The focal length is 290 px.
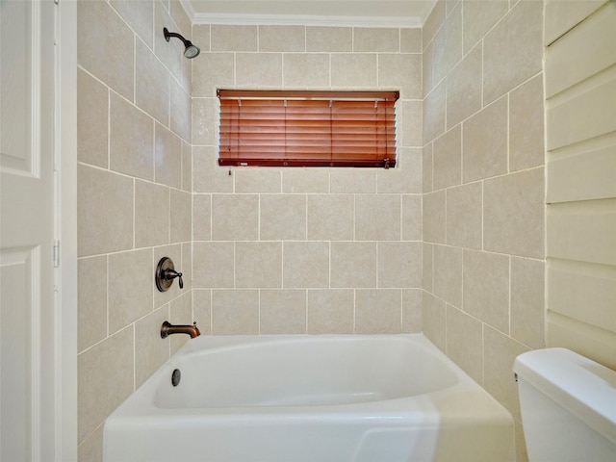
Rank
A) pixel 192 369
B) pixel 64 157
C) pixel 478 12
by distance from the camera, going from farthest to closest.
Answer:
pixel 192 369
pixel 478 12
pixel 64 157

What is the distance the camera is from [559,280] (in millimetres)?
790

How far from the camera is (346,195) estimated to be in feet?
5.57

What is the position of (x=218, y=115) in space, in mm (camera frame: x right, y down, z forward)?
(-527, -680, 1697)

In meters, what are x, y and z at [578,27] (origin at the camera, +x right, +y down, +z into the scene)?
(0.68, -0.51, 0.72)

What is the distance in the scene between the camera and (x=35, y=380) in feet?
2.35

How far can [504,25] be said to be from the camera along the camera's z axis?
0.98m

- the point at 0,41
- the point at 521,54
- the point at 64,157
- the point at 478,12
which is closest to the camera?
the point at 0,41

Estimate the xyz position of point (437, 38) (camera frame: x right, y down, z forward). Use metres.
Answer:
(0.67, -0.99, 1.50)

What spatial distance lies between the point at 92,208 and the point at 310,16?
1.54 meters

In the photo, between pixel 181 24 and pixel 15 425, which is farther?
pixel 181 24

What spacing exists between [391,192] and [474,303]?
0.77 meters

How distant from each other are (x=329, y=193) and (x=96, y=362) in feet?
4.20

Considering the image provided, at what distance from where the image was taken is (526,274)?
90cm

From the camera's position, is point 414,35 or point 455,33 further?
point 414,35

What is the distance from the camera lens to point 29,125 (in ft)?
2.31

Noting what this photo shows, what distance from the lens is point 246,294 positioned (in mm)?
1697

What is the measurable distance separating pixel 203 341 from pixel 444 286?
132 centimetres

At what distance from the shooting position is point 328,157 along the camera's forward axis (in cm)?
171

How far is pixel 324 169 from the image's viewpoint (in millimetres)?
1694

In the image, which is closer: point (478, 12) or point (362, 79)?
point (478, 12)

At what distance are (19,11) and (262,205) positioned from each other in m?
1.15

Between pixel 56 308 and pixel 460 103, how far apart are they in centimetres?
162
